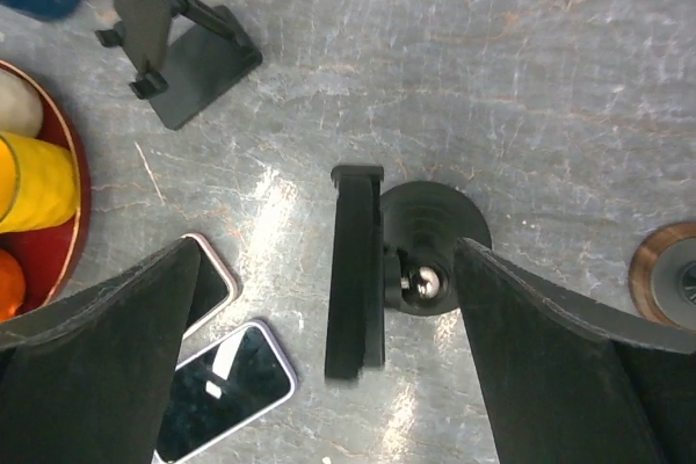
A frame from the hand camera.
If a laser pointer's dot moved from the yellow cup to the white-rimmed phone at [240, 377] on a screen displaying this picture, would it travel right or left? Right
As the wrist camera sees it, which direction, left or right, takes the gripper away from contact with the yellow cup? Right
To centre the white-rimmed phone in view, should the wrist camera pan left or right? Left
